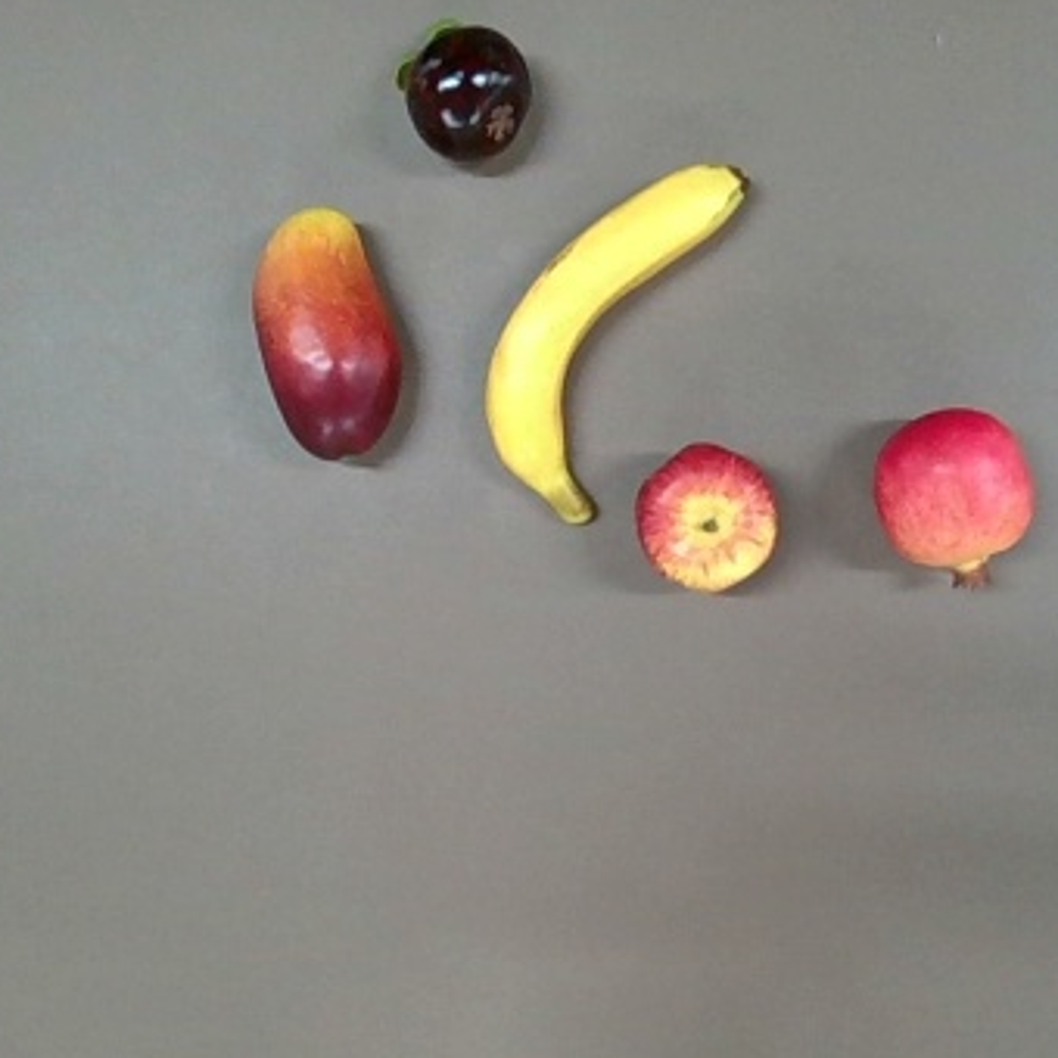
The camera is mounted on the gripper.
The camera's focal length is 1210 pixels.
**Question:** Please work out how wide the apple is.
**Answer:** Roughly 2.7 in.

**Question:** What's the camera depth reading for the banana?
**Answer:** Roughly 23.5 in.

